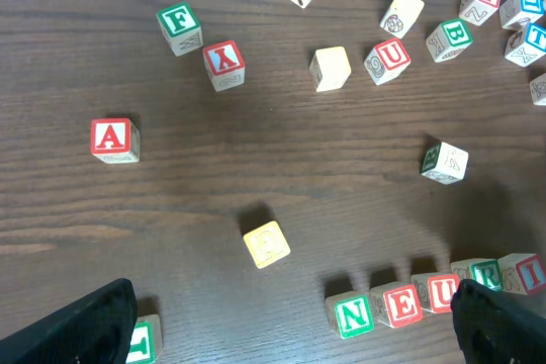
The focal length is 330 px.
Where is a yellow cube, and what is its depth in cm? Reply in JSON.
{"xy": [265, 244], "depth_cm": 27.0}
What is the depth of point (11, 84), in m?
0.291
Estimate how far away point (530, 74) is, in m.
0.391
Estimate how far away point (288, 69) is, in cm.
33.9
